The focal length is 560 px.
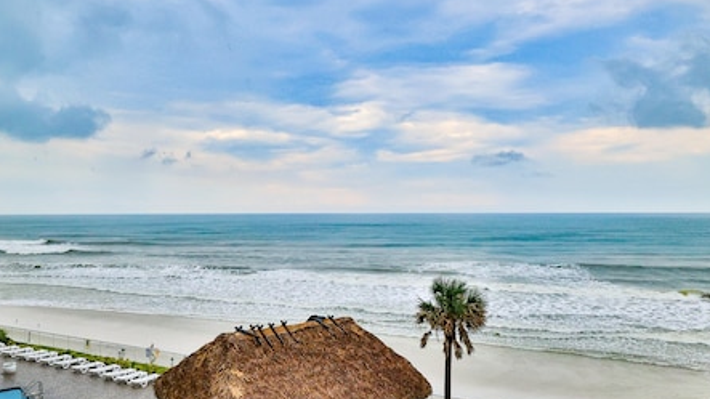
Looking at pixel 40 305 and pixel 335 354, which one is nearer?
pixel 335 354

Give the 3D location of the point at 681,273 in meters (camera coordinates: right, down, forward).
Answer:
(33.26, 7.65, 59.23)

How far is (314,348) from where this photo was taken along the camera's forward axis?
14.2m

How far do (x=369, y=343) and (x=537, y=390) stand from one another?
11587 mm

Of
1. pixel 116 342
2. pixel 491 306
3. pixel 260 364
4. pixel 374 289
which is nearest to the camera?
pixel 260 364

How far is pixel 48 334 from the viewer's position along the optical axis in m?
28.5

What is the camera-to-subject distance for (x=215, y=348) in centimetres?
1328

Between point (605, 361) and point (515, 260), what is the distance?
50.5 m

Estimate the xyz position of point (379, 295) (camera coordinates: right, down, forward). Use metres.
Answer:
(1.95, 8.13, 46.87)

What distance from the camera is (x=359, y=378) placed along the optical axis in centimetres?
1391

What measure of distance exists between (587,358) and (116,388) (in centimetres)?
2188

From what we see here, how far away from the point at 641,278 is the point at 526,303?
2106 cm

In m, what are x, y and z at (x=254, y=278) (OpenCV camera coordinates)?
(-10.77, 8.40, 58.53)

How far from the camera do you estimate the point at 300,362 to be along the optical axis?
44.4 feet

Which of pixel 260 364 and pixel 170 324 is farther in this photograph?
pixel 170 324

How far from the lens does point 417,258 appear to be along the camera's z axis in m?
80.1

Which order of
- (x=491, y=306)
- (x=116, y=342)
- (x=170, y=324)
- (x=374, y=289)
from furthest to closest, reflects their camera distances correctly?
(x=374, y=289), (x=491, y=306), (x=170, y=324), (x=116, y=342)

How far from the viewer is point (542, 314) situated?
3833 centimetres

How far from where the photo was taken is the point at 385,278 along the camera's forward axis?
58.7 meters

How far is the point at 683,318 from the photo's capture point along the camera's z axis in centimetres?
3756

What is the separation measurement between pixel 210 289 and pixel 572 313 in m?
30.1

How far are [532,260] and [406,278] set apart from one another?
25.3 meters

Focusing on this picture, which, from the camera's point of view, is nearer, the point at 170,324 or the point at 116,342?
the point at 116,342
